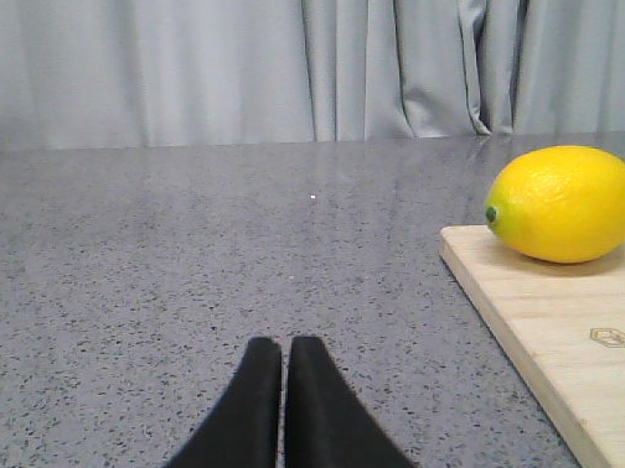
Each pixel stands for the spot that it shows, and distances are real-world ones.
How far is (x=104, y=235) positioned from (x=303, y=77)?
0.34 metres

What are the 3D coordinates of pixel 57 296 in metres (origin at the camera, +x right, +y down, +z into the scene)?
(-0.150, 0.037, 0.357)

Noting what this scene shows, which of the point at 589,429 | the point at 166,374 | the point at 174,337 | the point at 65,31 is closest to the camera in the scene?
the point at 589,429

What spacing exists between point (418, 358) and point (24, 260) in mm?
268

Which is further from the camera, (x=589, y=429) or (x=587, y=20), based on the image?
(x=587, y=20)

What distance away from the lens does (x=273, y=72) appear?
0.68 metres

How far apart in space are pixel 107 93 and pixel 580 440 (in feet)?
1.95

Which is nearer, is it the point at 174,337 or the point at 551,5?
the point at 174,337

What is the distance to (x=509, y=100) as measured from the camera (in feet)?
2.35

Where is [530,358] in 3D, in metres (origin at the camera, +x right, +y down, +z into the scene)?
(0.092, 0.053, 0.268)

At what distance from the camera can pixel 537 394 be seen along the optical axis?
0.864ft

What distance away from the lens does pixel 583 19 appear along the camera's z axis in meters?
0.71

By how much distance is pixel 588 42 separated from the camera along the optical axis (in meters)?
0.72

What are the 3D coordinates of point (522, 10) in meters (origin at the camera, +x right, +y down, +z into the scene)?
(0.232, -0.248, 0.681)

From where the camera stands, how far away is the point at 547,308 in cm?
30.3

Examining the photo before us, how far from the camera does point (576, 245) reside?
12.70 inches

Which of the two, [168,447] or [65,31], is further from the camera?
[65,31]

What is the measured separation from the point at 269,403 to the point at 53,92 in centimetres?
65.8

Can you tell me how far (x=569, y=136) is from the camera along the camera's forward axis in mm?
723

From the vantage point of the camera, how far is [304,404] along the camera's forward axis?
9.0cm

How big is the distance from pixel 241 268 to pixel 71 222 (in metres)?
0.17

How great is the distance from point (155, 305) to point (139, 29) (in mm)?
418

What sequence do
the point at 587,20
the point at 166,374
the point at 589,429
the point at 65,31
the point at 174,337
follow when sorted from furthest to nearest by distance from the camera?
the point at 587,20 > the point at 65,31 > the point at 174,337 > the point at 166,374 > the point at 589,429
